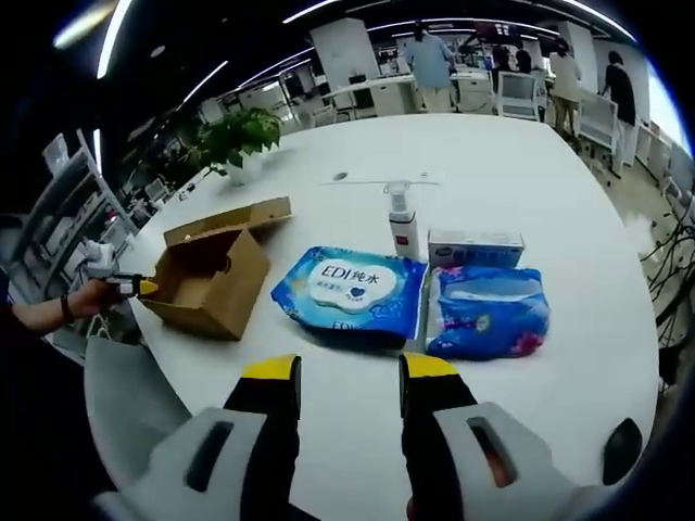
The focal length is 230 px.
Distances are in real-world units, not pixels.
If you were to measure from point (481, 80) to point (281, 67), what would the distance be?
4948mm

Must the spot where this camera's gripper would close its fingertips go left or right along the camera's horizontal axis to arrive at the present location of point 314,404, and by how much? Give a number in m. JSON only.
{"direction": "left", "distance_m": 0.050}

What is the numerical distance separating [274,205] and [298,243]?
96mm

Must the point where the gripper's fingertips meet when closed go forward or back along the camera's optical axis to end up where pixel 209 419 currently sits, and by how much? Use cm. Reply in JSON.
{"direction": "back", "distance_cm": 7.8}

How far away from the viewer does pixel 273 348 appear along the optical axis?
0.280m

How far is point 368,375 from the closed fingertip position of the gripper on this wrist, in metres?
0.124

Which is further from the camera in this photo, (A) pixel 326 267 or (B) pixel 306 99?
(B) pixel 306 99

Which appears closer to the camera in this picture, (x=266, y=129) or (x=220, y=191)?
(x=266, y=129)

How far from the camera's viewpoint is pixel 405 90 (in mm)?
2469

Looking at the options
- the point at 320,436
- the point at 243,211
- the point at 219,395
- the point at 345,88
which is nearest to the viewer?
the point at 320,436

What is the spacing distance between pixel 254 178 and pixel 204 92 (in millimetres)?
6029

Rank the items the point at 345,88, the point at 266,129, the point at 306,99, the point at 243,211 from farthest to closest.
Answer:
the point at 306,99 > the point at 345,88 > the point at 266,129 > the point at 243,211

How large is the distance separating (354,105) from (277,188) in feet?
13.573

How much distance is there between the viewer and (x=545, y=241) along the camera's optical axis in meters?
0.257

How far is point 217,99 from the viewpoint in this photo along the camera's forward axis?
4171 millimetres

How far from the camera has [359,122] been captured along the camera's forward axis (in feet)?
3.001

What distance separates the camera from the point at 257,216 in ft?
1.335

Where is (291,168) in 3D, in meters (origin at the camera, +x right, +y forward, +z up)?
(-0.192, 0.717, 0.297)

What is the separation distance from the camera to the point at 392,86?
7.627ft

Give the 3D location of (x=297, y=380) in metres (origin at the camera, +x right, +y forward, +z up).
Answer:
(-0.022, 0.087, -0.053)

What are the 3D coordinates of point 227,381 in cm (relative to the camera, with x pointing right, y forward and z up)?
(-17.3, 25.8, -17.8)

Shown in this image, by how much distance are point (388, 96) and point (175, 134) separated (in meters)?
5.296

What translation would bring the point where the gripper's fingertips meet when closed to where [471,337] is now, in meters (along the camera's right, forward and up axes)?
(0.105, 0.057, -0.021)

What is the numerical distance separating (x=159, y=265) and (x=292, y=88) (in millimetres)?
6139

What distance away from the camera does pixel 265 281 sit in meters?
0.375

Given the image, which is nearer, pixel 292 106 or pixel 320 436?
pixel 320 436

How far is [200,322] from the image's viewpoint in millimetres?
292
